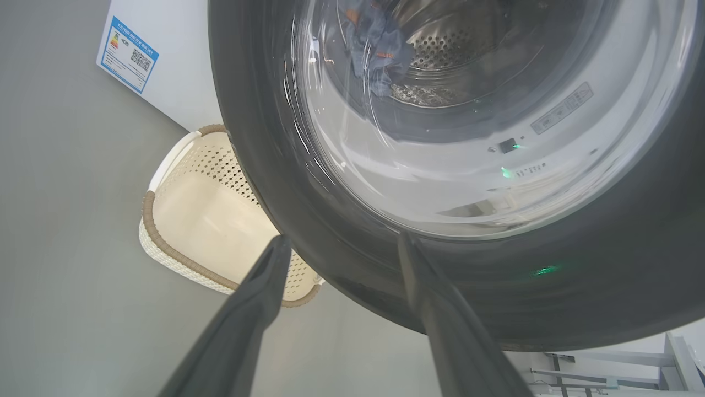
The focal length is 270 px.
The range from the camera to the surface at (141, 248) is 0.379 m.
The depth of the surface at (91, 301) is 0.318 m.
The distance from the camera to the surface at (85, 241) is 0.334 m.
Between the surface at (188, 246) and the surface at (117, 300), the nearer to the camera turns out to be the surface at (117, 300).
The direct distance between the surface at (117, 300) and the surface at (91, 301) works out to 0.028 m.
